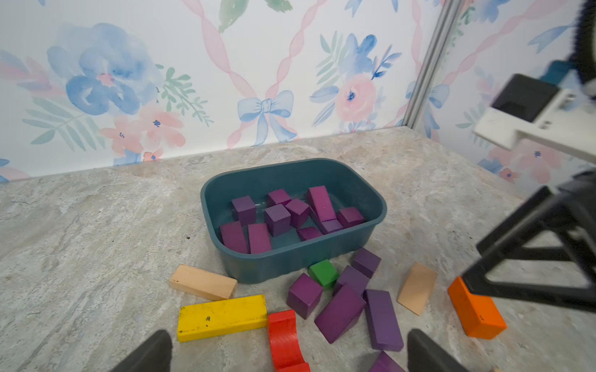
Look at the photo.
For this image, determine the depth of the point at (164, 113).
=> roughly 48.7 cm
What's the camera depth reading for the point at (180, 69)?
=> roughly 46.6 cm
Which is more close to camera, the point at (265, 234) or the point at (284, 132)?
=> the point at (265, 234)
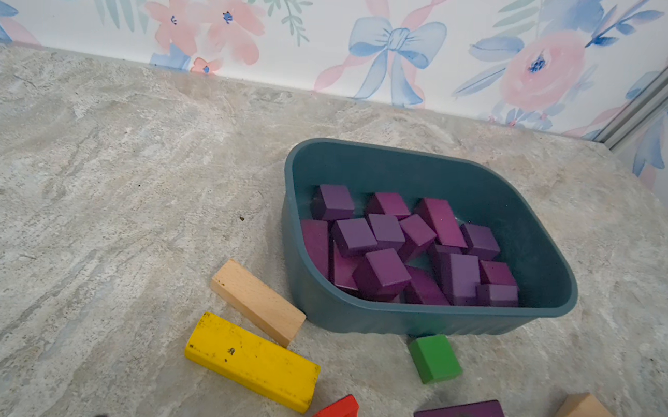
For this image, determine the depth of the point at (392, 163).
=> roughly 35.8 cm
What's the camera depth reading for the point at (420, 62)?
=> roughly 55.7 cm
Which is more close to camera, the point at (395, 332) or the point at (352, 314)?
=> the point at (352, 314)
